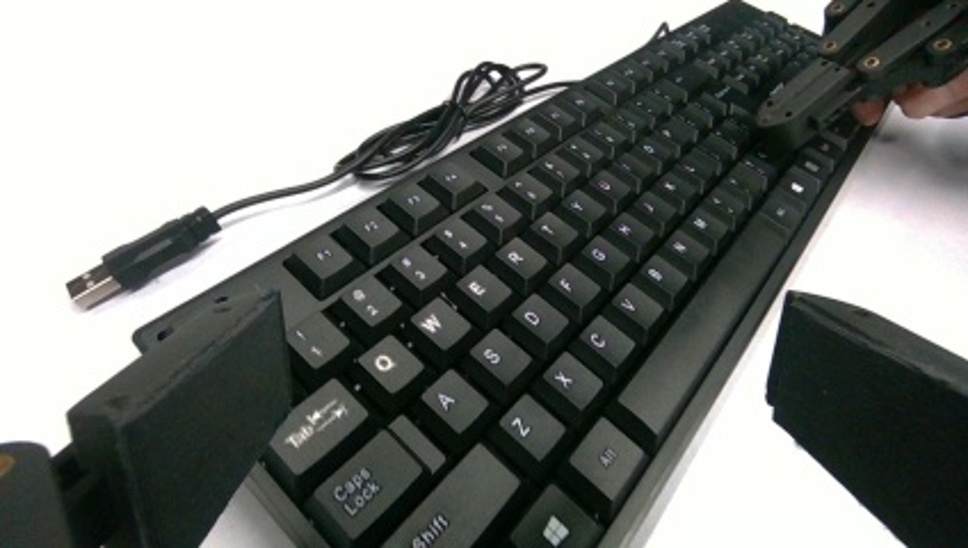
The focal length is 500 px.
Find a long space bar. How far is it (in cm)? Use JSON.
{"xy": [654, 398], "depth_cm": 14.2}
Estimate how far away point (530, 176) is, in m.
0.19
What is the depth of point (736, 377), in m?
0.17
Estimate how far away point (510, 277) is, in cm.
16.3
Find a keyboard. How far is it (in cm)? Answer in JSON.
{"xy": [526, 302], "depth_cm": 15.4}
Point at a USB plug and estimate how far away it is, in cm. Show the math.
Location: (142, 256)
Endpoints: (135, 241), (152, 274)
Apparent span = √((152 - 135)² + (274 - 241)²) = 37 px
True span ≈ 1.2 cm
Depth = focal length · true span / apparent span = 500 · 1.2 / 37 = 16.2 cm
